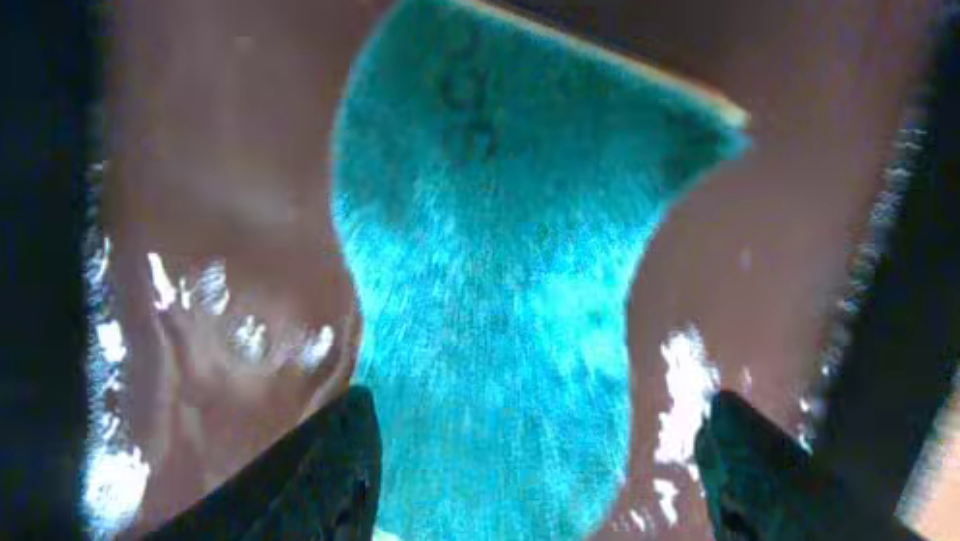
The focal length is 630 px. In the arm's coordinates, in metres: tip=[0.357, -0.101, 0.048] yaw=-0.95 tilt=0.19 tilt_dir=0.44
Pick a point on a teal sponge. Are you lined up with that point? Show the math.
Teal sponge: at (497, 296)
Spot straight below the gripper: (530, 319)
Gap right in the image ~ -0.007 m
Gap up in the image ~ 0.005 m
Image right, in the arm's axes = (cos(yaw), sin(yaw)) = (cos(-0.95), sin(-0.95)) = (0.582, -0.813)
Image up, in the arm's axes = (-sin(yaw), cos(yaw)) = (0.813, 0.582)
Move = gap right * image right + gap up * image up = -0.007 * (0.582, -0.813) + 0.005 * (0.813, 0.582) = (0.000, 0.009) m
Target = tip + move = (0.357, -0.101) + (0.000, 0.009) = (0.357, -0.092) m
Length of the move = sqrt(0.000**2 + 0.009**2) = 0.009 m
Lined up (within 0.02 m)? 0.009 < 0.02, so yes
